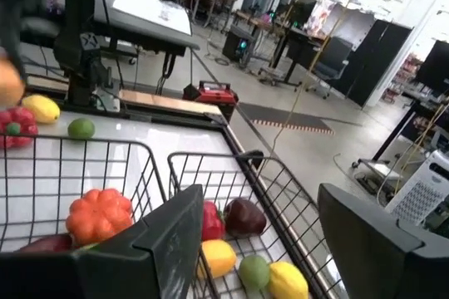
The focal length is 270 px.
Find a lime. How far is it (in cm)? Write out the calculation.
Position in the image: (82, 129)
Endpoints: (81, 118), (81, 139)
Span in the image = 139 - 118 = 21 px
Real span ≈ 4.2 cm
Distance = focal length · real span / span in the image = 270 · 4.2 / 21 = 54.0 cm
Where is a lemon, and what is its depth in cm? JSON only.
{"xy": [41, 108], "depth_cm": 54.0}
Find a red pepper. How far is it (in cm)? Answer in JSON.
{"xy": [8, 124], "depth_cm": 47.9}
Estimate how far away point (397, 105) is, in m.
6.188
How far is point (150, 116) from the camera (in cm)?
72.7
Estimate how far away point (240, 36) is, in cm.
529.1
